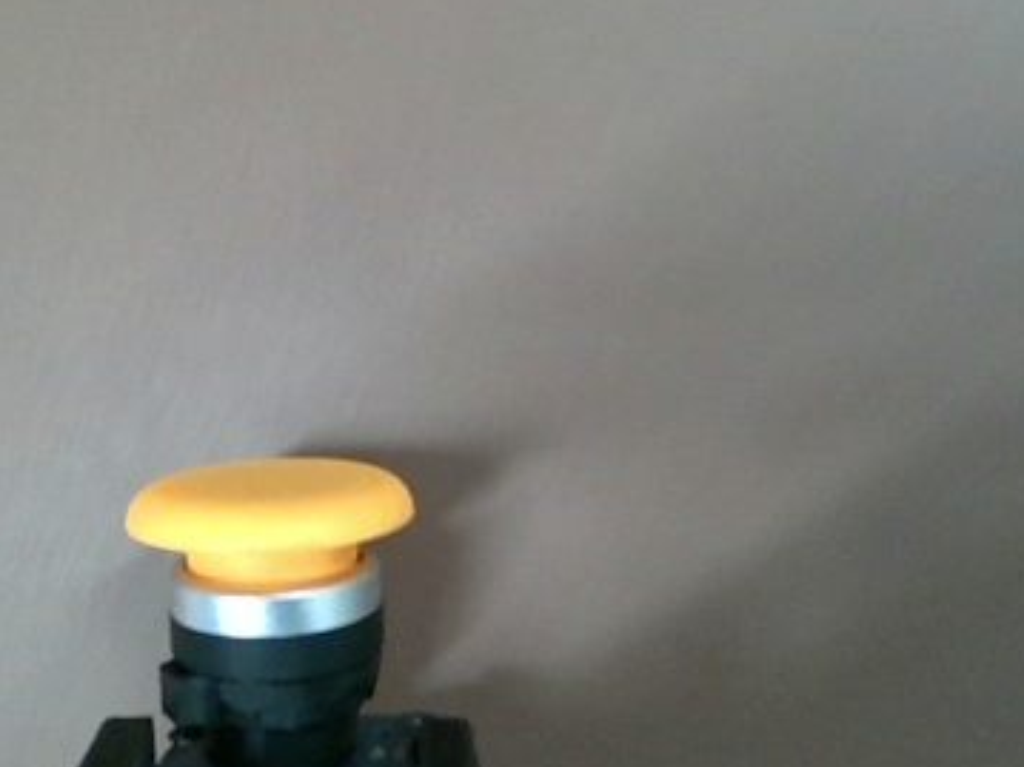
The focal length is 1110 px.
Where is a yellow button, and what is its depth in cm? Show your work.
Pixel: (283, 520)
Edge pixels: (130, 534), (409, 516)
Span in the image = √((409 - 130)² + (534 - 516)²) = 280 px
Physical span ≈ 3.7 cm
Depth = focal length × physical span / span in the image = 1110 × 3.7 / 280 = 14.7 cm
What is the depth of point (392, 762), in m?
0.146
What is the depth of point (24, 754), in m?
0.198
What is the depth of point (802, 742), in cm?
17.5
